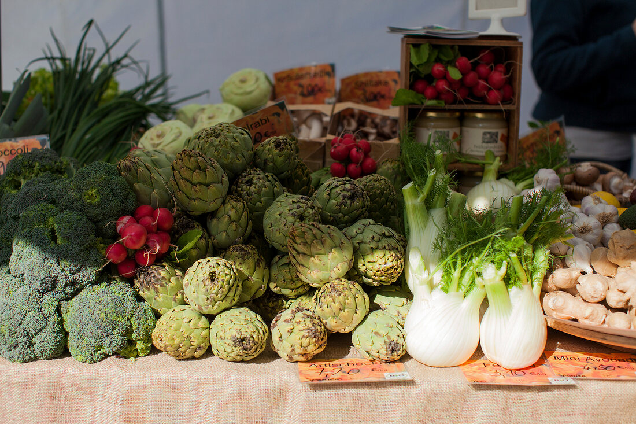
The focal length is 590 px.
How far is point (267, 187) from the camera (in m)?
1.225
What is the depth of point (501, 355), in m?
1.048
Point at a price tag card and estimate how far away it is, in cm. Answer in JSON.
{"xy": [351, 372], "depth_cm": 104.3}
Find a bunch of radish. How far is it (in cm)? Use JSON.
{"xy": [468, 81], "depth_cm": 158.3}
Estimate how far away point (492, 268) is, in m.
1.046
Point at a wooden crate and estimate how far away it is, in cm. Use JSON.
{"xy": [470, 52], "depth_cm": 166.5}
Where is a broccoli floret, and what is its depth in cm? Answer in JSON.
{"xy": [108, 323], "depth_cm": 107.5}
